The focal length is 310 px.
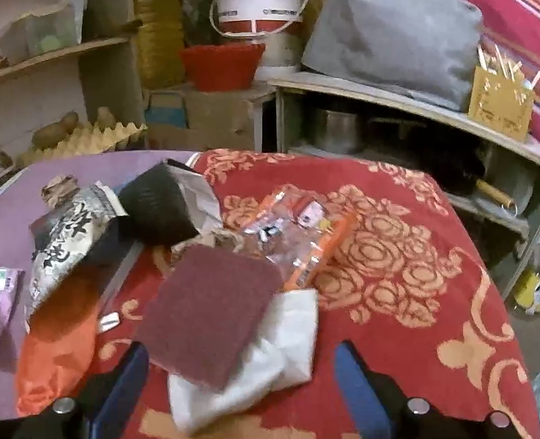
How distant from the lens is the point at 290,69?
2.961 feet

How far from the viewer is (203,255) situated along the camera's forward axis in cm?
17.5

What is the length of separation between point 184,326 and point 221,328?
2.0 centimetres

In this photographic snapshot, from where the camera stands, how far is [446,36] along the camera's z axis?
21.28 inches

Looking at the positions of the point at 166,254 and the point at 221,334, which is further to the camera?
the point at 166,254

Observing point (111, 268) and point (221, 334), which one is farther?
point (111, 268)

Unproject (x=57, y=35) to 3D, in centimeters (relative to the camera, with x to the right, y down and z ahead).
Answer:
(-47.3, -46.0, 50.3)

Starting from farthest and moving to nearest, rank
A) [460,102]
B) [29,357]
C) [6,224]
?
[460,102] > [6,224] > [29,357]

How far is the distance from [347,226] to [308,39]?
89.3 centimetres

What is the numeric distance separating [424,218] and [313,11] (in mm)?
852

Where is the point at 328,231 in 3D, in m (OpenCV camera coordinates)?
(0.043, 0.008, 0.225)

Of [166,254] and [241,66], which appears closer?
[166,254]

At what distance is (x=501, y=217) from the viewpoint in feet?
2.03

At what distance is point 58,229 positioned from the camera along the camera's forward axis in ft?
0.63

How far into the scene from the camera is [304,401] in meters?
0.15

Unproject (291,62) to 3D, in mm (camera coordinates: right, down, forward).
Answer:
(77, -502, 895)

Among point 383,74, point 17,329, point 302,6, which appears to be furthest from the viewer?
point 302,6

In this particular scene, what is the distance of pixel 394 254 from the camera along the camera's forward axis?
266 millimetres

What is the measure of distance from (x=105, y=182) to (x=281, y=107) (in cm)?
50.8

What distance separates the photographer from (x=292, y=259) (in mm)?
224

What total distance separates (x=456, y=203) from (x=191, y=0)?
1.05 metres

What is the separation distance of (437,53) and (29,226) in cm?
83.7

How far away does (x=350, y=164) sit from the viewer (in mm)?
406
